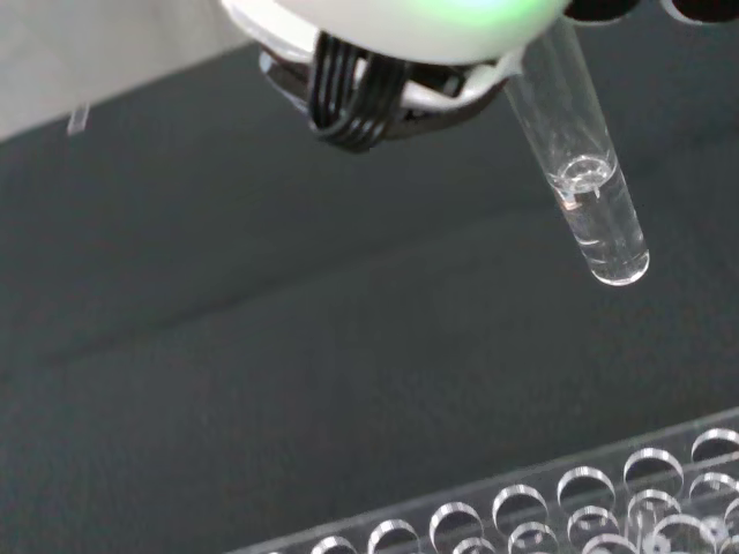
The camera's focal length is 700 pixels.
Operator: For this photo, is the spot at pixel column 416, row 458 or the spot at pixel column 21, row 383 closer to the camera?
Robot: It's the spot at pixel column 416, row 458.
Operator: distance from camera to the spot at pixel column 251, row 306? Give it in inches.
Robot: About 18.5 inches.
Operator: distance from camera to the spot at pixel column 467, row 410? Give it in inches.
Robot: Estimated at 14.6 inches.
